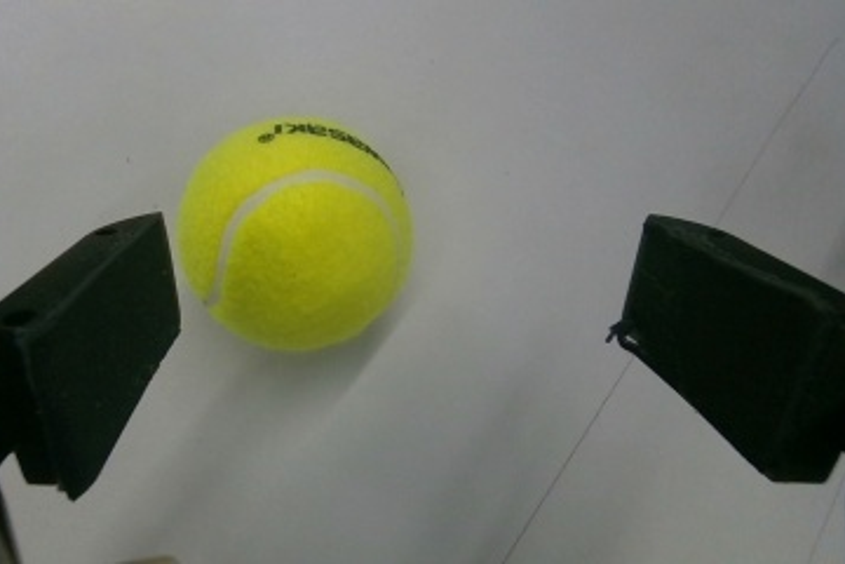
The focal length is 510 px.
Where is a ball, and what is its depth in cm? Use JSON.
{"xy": [296, 233], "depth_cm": 12.0}
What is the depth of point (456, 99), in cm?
21.4
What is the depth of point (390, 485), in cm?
16.7
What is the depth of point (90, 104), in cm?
18.7
